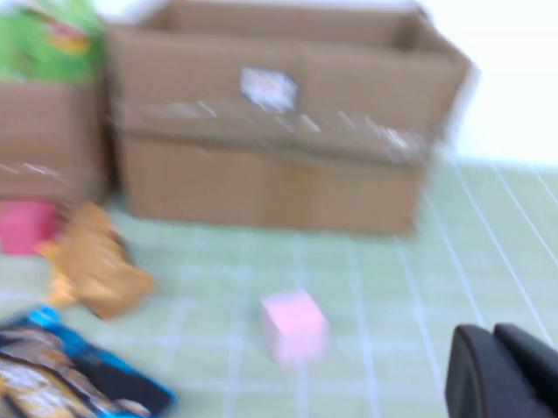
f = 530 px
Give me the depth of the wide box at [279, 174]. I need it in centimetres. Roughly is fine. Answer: 49
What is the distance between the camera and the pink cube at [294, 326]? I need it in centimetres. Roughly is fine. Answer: 37
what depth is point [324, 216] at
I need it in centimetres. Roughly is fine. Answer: 52
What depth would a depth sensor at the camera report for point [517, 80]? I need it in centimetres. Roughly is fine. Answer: 65
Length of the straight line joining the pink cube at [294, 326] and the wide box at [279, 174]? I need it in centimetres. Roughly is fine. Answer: 17
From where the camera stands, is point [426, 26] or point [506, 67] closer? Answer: point [426, 26]
